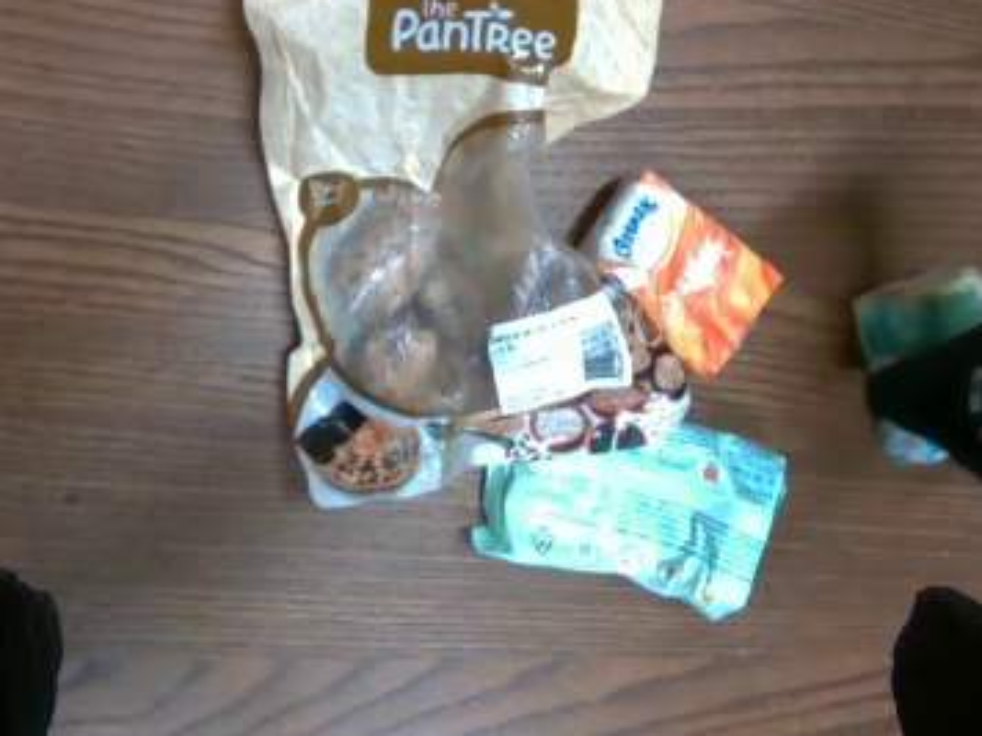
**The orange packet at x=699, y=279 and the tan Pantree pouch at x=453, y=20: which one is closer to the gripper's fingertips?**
the tan Pantree pouch

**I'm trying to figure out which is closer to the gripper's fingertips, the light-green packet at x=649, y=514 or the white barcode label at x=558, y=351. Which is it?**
the white barcode label

